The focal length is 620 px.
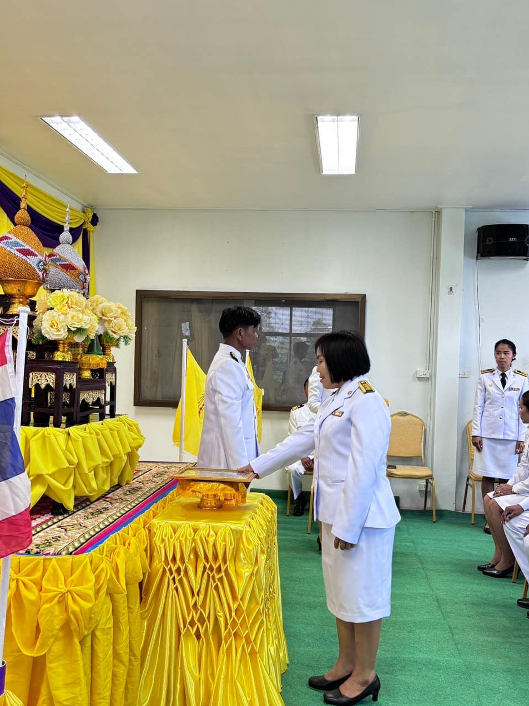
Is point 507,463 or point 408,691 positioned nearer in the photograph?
point 408,691

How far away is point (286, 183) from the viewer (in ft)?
20.0

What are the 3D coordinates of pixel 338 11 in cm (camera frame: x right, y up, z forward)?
(37, 172, 316)

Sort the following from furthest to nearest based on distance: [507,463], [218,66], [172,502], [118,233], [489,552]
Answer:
[118,233] > [507,463] > [489,552] > [218,66] > [172,502]

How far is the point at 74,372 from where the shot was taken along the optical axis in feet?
8.82

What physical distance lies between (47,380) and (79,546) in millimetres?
759

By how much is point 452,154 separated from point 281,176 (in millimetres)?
1580

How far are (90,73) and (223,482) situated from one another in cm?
278

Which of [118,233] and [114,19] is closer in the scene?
[114,19]

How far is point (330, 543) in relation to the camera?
8.74ft

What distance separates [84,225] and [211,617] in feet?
18.6

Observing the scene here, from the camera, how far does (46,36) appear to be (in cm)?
351

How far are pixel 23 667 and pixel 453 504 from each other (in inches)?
221

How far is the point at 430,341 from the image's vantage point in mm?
6924

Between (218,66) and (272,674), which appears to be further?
(218,66)

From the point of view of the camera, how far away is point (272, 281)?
23.2ft

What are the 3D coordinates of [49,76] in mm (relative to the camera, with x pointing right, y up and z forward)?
(-1372, 1761, 4004)

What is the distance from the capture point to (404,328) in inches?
274

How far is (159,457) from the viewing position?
7.23 metres

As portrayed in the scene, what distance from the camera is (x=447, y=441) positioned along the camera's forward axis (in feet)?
22.0

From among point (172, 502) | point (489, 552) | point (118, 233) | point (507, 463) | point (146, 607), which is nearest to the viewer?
point (146, 607)

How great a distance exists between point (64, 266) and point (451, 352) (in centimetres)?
476

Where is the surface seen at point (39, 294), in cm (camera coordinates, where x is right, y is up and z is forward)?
(-198, 52, 549)
